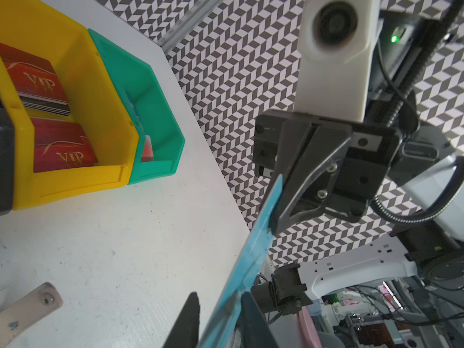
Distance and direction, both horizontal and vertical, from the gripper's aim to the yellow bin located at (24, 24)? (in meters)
0.191 m to the left, 0.136 m up
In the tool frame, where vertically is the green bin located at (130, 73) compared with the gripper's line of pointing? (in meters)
0.100 m up
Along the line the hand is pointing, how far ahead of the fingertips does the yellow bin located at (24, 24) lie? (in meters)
0.186 m
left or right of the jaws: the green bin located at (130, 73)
Left
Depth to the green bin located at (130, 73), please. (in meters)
0.333 m
